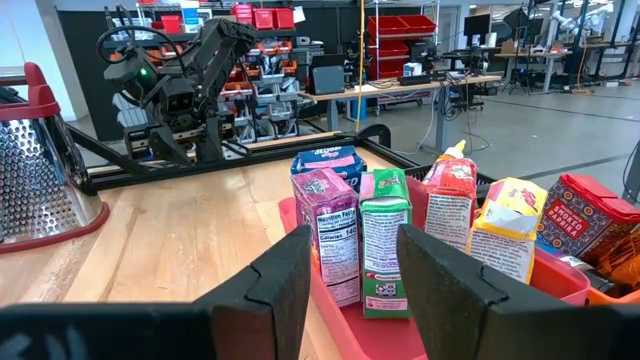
How far into the scene is point (224,285), counting from the camera? Roughly is fine. Tell me briefly.

The z-distance from the camera to point (224,285) is 6 centimeters.

Estimate the camera's range to point (108,344). Roughly is fine. Tell me briefly.

The depth at point (108,344) is 4 centimeters.

Which is farther away in this picture, point (369,320) or point (494,227)? Use a full sentence.

In terms of distance to the camera, between point (369,320) and point (494,227) the larger belongs to point (369,320).

Is point (198,254) less than 60 centimeters from the camera? True or false?

true

